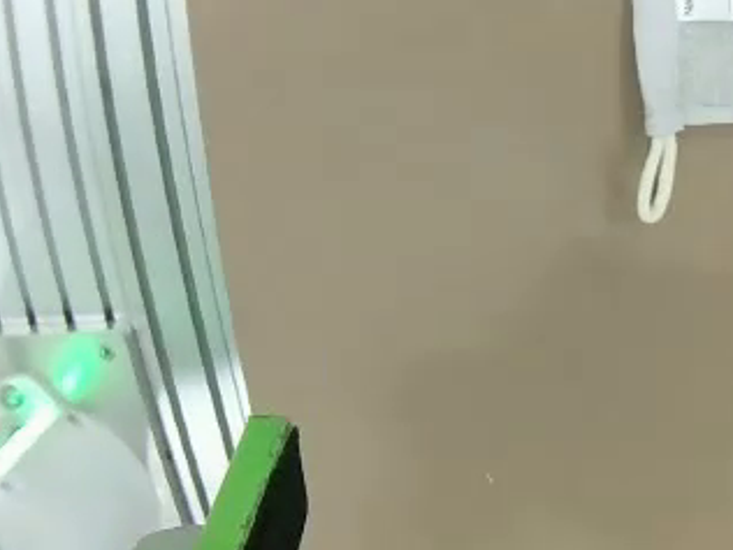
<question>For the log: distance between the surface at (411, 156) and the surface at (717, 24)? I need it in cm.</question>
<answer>12.9 cm</answer>
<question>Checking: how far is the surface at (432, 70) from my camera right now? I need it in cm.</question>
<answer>31.1 cm</answer>
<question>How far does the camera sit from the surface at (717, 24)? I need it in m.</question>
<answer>0.289 m</answer>
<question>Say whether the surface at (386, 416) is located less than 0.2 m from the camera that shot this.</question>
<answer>no</answer>
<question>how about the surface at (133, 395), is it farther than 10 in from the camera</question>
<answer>yes</answer>
